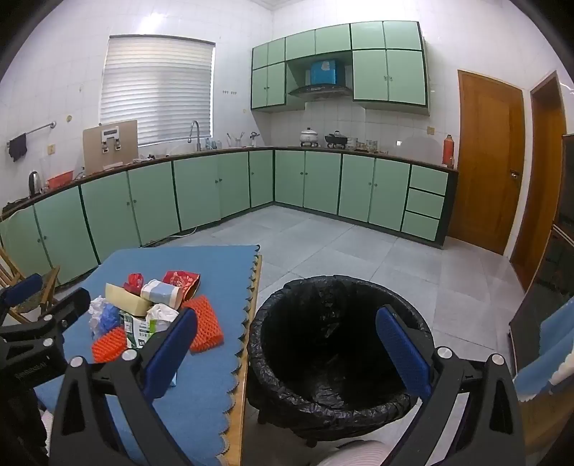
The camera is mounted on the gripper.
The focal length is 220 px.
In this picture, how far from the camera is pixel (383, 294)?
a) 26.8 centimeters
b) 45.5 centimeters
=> b
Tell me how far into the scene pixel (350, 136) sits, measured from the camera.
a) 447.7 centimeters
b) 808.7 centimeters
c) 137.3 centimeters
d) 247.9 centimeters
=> d
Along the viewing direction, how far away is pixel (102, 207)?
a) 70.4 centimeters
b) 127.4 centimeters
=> b
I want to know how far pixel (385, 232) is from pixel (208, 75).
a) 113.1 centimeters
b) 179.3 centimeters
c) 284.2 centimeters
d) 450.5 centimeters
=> c
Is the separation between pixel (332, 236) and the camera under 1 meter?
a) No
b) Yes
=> a
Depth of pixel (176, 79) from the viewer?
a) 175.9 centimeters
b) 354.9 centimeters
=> a
